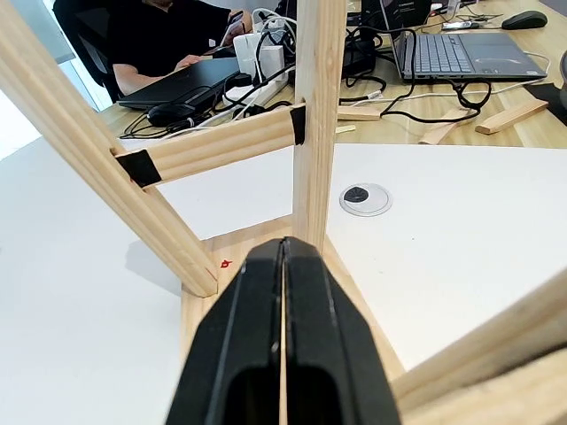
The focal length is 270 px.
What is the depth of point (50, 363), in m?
0.207
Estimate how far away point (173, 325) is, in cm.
21.7
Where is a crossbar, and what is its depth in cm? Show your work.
Location: (222, 142)
Edge pixels: (125, 172), (304, 122)
Size in pixels = sqrt((304 - 125)**2 + (172 - 122)**2) = 186 px
True size ~ 11.0 cm
Distance from the camera = focal length * true size / size in pixels = 270 * 11.0 / 186 = 16.0 cm
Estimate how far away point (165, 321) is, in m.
0.220
